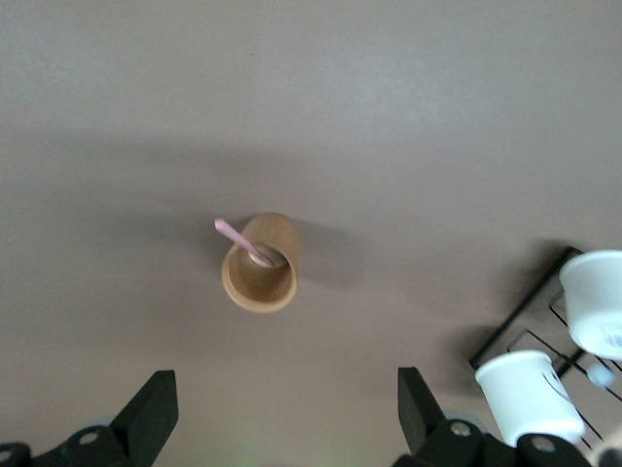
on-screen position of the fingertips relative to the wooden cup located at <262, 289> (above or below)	Below
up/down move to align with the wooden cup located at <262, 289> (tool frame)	3.8 centimetres down
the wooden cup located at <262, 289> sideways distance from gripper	4.7 centimetres to the left
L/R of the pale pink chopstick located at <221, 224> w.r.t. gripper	Left
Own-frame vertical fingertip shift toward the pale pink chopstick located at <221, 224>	Up
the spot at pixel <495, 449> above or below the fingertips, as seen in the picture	Below
